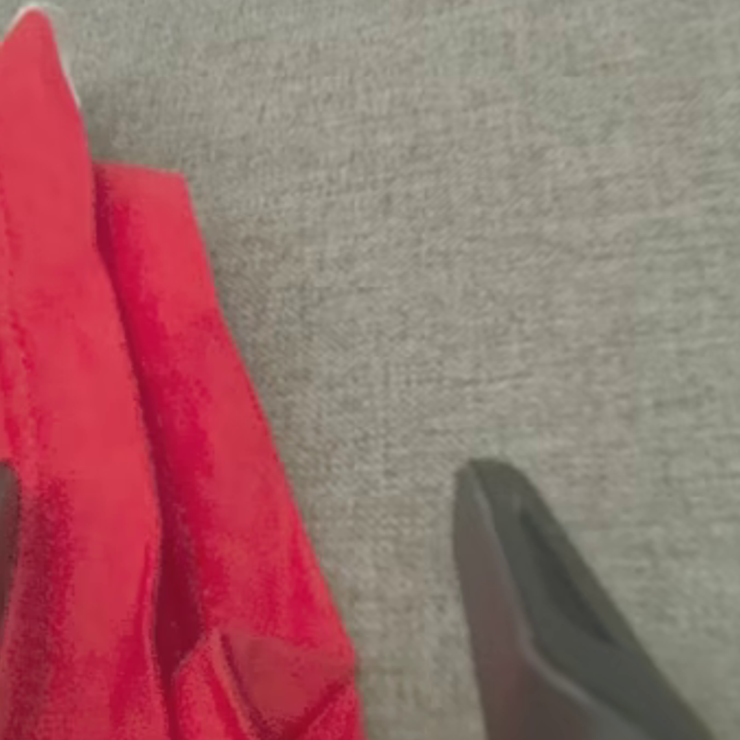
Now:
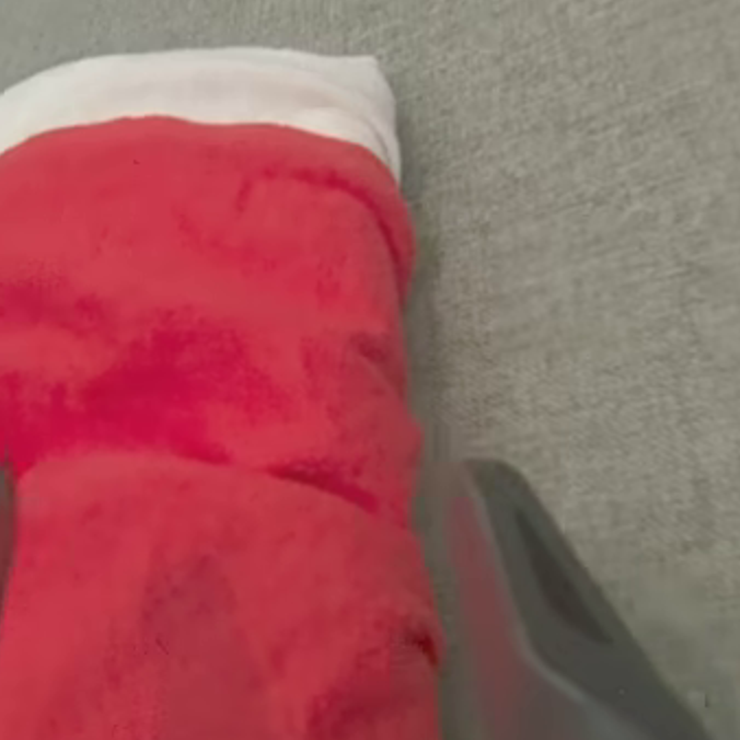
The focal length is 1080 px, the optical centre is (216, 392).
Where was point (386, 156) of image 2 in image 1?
moved
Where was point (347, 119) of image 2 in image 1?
moved
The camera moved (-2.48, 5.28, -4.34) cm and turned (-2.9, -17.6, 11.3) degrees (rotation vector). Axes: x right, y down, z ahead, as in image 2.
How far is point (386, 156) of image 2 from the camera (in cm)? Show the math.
Same point in image 1: it moved, so can't triangulate
Estimated depth ≈ 16.2 cm
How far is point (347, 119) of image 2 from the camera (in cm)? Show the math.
Same point in image 1: it moved, so can't triangulate
Estimated depth ≈ 16.2 cm
